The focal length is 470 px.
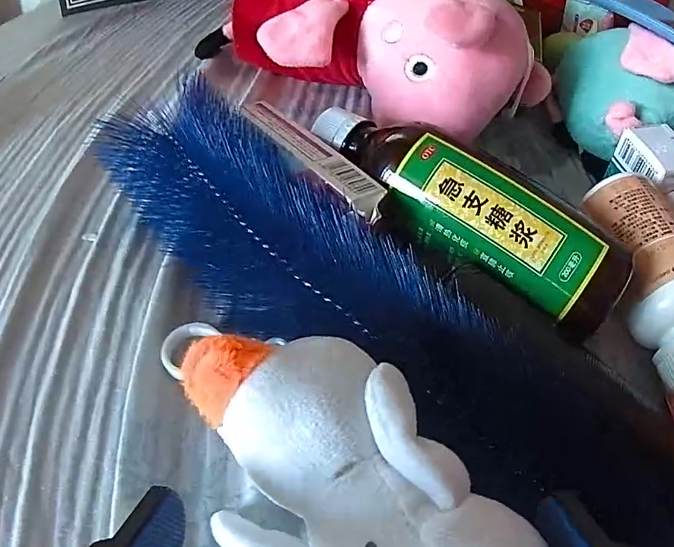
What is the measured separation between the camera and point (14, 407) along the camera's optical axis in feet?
0.48

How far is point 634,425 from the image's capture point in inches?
4.95

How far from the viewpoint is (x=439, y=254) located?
0.556 feet

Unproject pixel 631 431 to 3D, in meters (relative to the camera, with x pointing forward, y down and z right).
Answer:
(0.124, 0.047, 0.096)

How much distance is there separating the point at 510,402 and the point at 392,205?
86mm

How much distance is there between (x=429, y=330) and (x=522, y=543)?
0.249 feet

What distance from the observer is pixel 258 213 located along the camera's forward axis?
176 mm

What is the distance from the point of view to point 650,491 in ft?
0.37

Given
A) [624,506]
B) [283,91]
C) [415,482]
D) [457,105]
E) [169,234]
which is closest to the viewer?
[415,482]

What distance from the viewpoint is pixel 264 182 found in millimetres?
178

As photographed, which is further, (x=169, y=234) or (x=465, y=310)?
(x=169, y=234)

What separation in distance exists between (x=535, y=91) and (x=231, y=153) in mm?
178

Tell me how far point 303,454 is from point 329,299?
0.07m

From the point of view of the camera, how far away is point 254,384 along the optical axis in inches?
4.36

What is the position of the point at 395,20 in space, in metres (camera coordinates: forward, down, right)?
(0.217, -0.133, 0.028)

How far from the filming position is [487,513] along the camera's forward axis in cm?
8.6

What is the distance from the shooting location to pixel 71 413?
0.15 m

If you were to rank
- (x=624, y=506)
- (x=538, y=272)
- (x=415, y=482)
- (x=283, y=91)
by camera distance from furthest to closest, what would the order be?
(x=283, y=91)
(x=538, y=272)
(x=624, y=506)
(x=415, y=482)

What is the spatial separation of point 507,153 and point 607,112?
68 millimetres

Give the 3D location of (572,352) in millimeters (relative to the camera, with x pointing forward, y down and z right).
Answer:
(146, 25, 81)

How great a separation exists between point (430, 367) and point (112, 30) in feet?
1.44

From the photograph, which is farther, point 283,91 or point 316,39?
point 283,91
